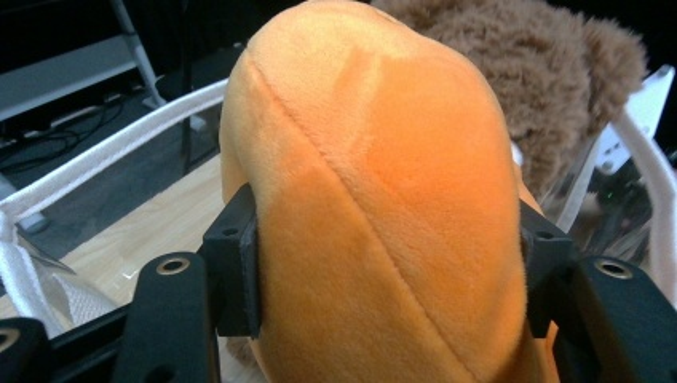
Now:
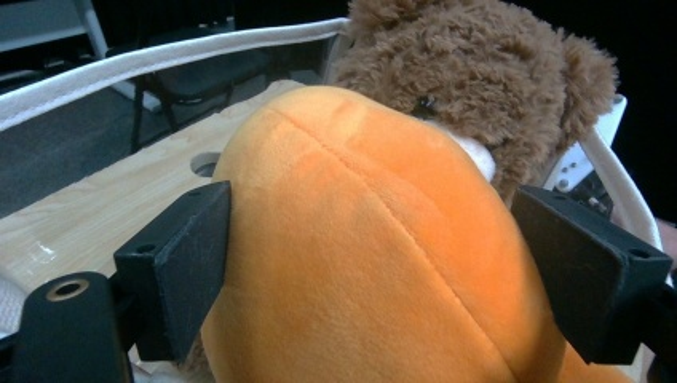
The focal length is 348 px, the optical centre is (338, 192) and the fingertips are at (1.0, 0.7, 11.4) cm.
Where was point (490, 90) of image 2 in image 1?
[509, 85]
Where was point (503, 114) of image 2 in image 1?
[524, 106]
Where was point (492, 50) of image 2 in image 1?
[507, 47]
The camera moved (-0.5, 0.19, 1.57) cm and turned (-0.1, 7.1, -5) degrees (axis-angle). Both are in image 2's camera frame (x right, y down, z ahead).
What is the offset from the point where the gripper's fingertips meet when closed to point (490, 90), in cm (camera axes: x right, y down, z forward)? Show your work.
Match in image 1: (509, 85)
Lens distortion: small
Without the rotation = (509, 85) rotated by (0.1, -7.1, 5) degrees = (466, 103)
Disparity in x = 466 - 490 = -24 px
Pixels from centre = 466 - 338 = 128 px
Depth = (focal length * move right - pixels from centre * move ahead) / disparity = (348 * (-0.5) - 128 * 1.57) / (-24) = (-174 - 200.96) / (-24) = -374.96 / (-24) = 15.6 cm
Right of the camera = (x - centre x) * depth / focal length = (490 - 338) * 15.6 / 348 = 6.8 cm
Down from the camera = (y - centre y) * depth / focal length = (90 - 192) * 15.6 / 348 = -4.6 cm
From the fingertips = (right, down, depth) - fingertips = (6.8, -4.6, 15.6) - (1.0, 0.7, 11.4) = (5.8, -5.3, 4.2) cm
Between the fingers? no
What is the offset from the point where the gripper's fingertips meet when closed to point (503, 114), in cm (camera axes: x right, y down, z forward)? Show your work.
Match in image 1: (524, 106)
Lens distortion: small
Without the rotation = (524, 106) rotated by (0.1, -7.1, 5) degrees = (478, 124)
Disparity in x = 478 - 503 = -25 px
Pixels from centre = 478 - 338 = 140 px
Depth = (focal length * move right - pixels from centre * move ahead) / disparity = (348 * (-0.5) - 140 * 1.57) / (-25) = (-174 - 219.8) / (-25) = -393.8 / (-25) = 15.8 cm
Right of the camera = (x - centre x) * depth / focal length = (503 - 338) * 15.8 / 348 = 7.5 cm
Down from the camera = (y - centre y) * depth / focal length = (114 - 192) * 15.8 / 348 = -3.5 cm
From the fingertips = (right, down, depth) - fingertips = (7.5, -3.5, 15.8) - (1.0, 0.7, 11.4) = (6.5, -4.2, 4.4) cm
Between the fingers? no
